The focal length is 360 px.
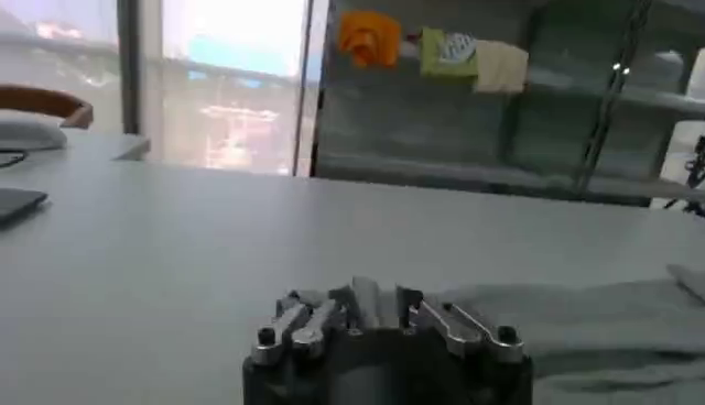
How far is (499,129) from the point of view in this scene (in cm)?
167.0

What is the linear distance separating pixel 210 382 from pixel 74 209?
0.925 ft

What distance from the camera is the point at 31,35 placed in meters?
1.424

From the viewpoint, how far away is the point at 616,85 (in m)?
1.185

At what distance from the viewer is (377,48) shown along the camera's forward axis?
1.075 meters

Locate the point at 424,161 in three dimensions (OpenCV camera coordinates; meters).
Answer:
(0.247, -0.160, 1.266)

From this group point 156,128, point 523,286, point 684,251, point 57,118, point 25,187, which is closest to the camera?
point 523,286

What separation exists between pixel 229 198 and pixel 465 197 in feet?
1.333

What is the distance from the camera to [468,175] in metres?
1.275

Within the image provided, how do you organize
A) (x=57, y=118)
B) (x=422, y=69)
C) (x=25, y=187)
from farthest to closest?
(x=57, y=118) > (x=422, y=69) > (x=25, y=187)

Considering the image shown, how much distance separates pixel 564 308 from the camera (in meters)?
0.307

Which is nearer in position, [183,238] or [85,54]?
[183,238]

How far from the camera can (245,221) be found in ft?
1.314

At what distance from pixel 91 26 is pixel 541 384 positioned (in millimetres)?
1890

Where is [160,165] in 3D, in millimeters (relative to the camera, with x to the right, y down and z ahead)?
(-293, -63, 548)

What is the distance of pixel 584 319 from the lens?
29.7 centimetres

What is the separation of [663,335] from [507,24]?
1.608 meters

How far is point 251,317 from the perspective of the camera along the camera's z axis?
246mm

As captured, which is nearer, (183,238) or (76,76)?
(183,238)

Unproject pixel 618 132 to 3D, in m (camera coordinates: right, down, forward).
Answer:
(1.352, -0.380, 1.839)

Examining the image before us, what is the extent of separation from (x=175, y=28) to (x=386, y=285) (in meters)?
1.629

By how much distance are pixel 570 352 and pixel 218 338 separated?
0.766 feet
